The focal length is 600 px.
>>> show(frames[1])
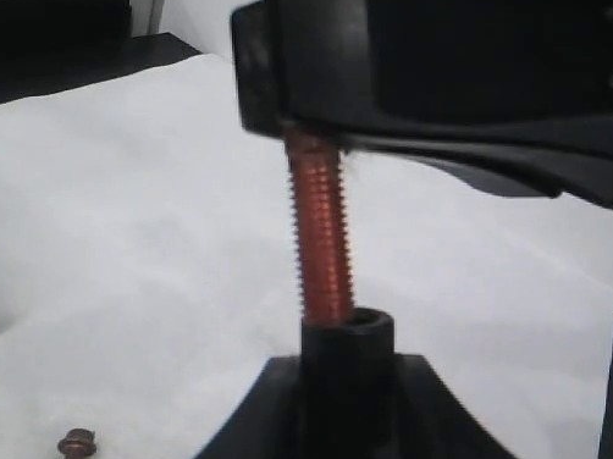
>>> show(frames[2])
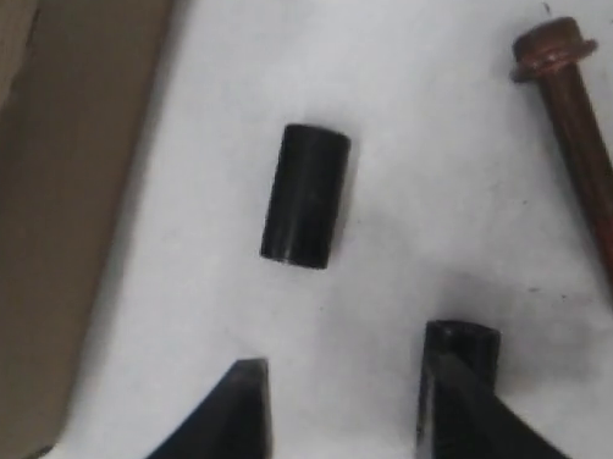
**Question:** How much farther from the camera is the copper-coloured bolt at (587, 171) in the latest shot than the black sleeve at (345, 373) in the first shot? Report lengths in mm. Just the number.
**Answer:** 37

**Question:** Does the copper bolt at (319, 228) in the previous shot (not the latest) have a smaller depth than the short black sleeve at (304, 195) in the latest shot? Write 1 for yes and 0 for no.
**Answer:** 1

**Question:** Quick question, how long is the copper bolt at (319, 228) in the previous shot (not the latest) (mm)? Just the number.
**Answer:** 34

